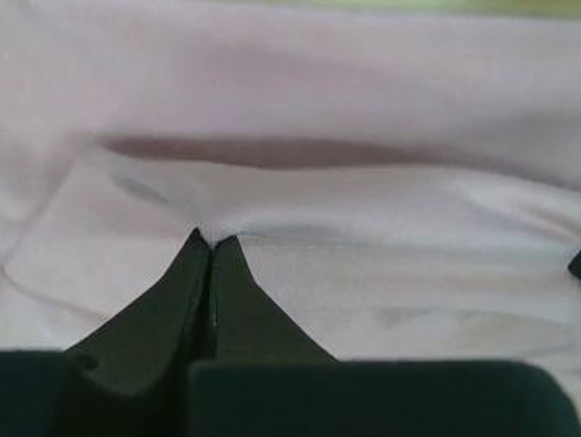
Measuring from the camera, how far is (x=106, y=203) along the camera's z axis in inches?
9.27

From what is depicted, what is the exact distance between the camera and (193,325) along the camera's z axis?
0.298 feet

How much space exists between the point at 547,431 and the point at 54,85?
222 millimetres

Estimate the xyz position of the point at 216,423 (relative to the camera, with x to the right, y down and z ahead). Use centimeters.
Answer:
(-0.4, 1.0, 3.2)

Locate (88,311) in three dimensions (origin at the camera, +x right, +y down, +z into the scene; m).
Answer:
(-0.078, 0.036, 0.244)

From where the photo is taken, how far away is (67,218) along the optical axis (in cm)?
23.4

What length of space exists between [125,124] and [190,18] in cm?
4.6

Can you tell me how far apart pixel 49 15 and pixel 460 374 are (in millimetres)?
220

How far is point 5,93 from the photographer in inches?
8.64

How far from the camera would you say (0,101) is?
0.220m

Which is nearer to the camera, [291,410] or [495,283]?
[291,410]

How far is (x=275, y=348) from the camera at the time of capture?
0.081 meters

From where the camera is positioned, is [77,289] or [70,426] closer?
[70,426]

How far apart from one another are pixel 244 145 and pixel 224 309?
0.155 m

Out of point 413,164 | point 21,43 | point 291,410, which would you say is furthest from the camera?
point 413,164

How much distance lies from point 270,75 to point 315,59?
0.019 meters

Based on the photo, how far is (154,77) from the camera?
0.229 meters

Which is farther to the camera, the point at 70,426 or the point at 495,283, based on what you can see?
the point at 495,283

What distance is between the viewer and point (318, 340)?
0.263 m

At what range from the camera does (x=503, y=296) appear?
9.86 inches

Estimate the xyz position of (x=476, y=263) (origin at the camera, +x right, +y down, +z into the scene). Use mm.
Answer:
(69, 16, 244)

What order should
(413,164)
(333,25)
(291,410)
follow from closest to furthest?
(291,410), (333,25), (413,164)
